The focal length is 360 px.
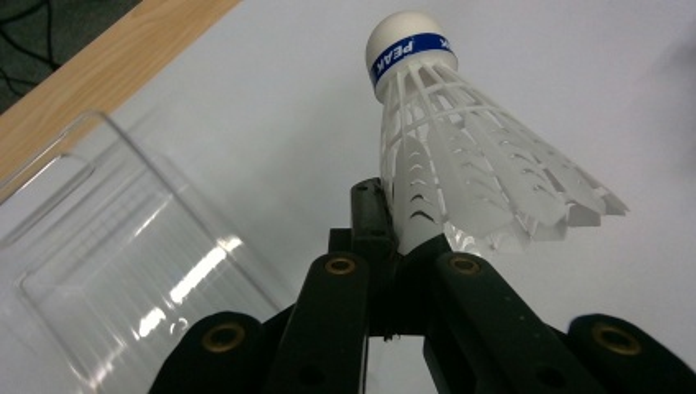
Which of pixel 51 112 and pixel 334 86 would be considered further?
pixel 51 112

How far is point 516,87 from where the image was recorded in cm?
29.3

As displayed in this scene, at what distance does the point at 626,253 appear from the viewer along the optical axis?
0.260 metres

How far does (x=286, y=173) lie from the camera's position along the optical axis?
0.284 metres

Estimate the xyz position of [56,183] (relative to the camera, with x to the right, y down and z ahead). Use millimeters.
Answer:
(-241, -12, 291)

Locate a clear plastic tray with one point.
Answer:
(107, 271)

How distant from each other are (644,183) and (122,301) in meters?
0.409

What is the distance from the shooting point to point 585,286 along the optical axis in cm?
25.6

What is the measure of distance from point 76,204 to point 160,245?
0.266ft

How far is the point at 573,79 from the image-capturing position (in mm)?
293

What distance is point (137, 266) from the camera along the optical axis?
27.4 centimetres

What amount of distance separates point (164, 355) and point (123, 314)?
4.5 centimetres

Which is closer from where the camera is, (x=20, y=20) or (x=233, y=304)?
(x=233, y=304)

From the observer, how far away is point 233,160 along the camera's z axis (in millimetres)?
289

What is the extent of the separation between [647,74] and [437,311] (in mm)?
338

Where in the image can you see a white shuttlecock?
(460, 156)

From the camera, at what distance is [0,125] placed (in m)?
0.326

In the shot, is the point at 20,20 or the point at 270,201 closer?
the point at 270,201

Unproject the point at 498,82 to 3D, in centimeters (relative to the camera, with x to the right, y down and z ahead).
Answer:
(12.5, -9.5, 29.5)
